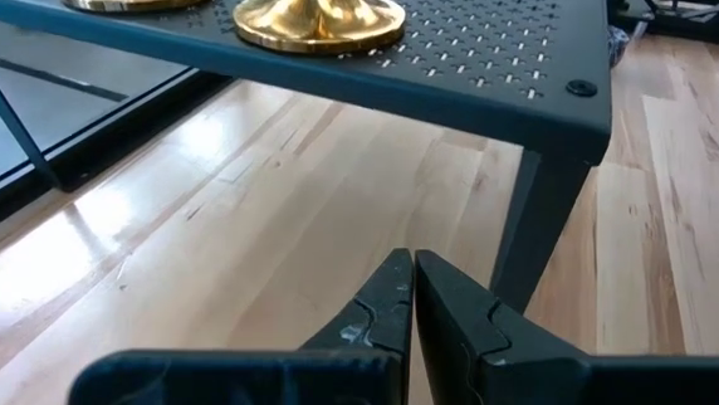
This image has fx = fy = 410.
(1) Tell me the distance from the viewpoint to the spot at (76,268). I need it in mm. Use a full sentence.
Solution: In this image, the depth of the spot at (76,268) is roughly 239 mm.
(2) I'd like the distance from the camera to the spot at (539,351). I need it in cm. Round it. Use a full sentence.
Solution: In this image, the depth of the spot at (539,351) is roughly 6 cm.
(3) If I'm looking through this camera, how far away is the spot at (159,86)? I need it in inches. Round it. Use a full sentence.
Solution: The spot at (159,86) sits 14 in from the camera.
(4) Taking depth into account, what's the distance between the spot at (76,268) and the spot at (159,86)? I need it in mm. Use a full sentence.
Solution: The distance separating the spot at (76,268) and the spot at (159,86) is roughly 187 mm.
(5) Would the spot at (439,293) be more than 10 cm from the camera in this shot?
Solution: No.
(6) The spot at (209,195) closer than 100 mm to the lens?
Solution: No.
